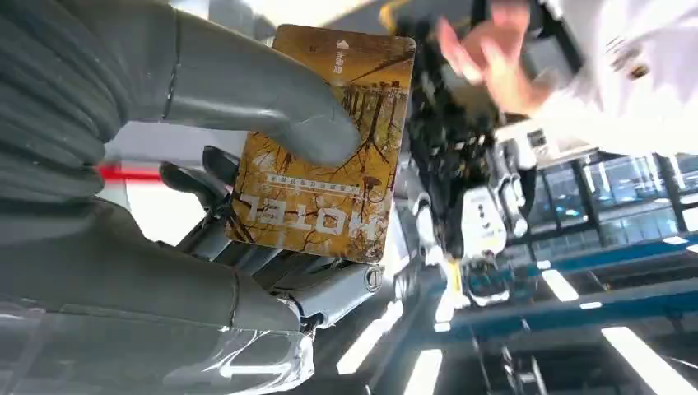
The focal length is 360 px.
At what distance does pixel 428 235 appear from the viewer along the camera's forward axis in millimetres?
2004

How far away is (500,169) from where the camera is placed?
7.201 feet

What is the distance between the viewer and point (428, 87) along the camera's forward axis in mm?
2210

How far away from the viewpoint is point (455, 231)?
2.029 meters

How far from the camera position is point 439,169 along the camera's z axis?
207.2cm

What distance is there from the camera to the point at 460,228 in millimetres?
1997

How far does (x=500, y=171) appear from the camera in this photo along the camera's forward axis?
2194 mm
